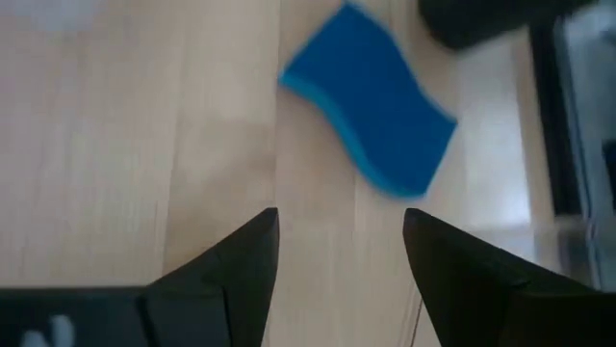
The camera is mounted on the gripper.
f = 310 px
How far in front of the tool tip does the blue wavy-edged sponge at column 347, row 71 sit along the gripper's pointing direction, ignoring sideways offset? Around 9.5 cm to go.
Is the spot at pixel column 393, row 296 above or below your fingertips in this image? In the image, the spot at pixel column 393, row 296 is below the fingertips.
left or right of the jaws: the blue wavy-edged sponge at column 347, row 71 Confirmed: right.
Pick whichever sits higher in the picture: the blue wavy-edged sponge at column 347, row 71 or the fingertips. The blue wavy-edged sponge at column 347, row 71 is higher in the picture.
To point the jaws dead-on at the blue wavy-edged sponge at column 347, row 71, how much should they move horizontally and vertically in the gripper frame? Go 1.3 cm to the right and 4.7 cm up.
